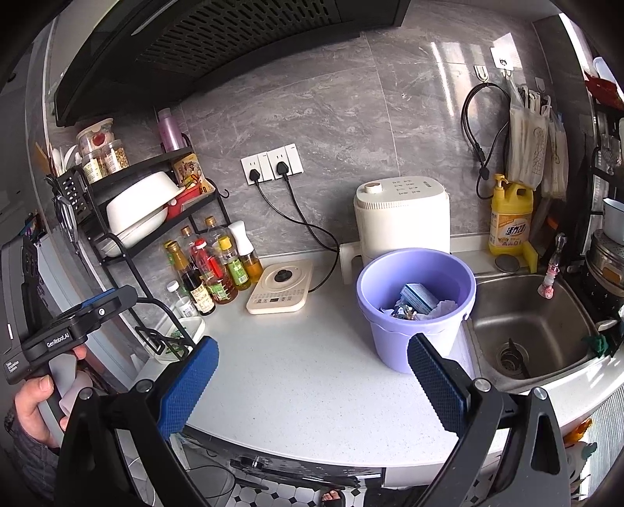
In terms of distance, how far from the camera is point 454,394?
0.063 meters

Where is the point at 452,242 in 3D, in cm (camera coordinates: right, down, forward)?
(41.9, -7.5, 62.3)

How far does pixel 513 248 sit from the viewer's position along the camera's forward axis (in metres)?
0.507

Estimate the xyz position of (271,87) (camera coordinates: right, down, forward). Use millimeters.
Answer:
(-108, -479, 499)

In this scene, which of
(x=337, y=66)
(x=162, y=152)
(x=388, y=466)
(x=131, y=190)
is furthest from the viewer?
(x=162, y=152)

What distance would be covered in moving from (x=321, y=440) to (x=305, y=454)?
1.46 inches

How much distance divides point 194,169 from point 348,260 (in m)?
0.541

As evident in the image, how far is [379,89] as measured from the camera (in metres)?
0.456

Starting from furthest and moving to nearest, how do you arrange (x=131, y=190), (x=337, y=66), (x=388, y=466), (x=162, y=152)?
(x=162, y=152) > (x=337, y=66) > (x=131, y=190) > (x=388, y=466)

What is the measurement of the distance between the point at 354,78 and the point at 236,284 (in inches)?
27.38

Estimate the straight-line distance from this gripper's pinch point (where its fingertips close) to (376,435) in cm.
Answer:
30.0

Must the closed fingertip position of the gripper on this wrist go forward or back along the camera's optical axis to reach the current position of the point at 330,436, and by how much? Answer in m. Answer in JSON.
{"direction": "forward", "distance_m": 0.188}

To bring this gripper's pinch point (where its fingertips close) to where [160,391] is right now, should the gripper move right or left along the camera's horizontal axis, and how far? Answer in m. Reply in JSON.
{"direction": "left", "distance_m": 0.055}

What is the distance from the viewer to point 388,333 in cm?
31.8

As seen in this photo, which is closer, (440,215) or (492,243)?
(440,215)

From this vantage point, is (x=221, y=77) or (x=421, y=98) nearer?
(x=421, y=98)

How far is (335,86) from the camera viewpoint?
18.68 inches

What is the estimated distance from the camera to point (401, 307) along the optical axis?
14.99 inches

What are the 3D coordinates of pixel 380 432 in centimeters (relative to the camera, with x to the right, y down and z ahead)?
(10.8, 25.9, 30.1)

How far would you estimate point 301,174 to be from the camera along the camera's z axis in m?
0.630

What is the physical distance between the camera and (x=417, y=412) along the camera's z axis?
0.310 m

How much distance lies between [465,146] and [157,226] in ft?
2.577

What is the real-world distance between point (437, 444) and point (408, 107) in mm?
701

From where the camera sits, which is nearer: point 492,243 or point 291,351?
point 291,351

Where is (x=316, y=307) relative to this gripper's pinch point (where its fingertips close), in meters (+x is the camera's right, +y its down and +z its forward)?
(0.009, 0.065, 0.473)

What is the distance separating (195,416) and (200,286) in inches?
14.95

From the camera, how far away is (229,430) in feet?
1.163
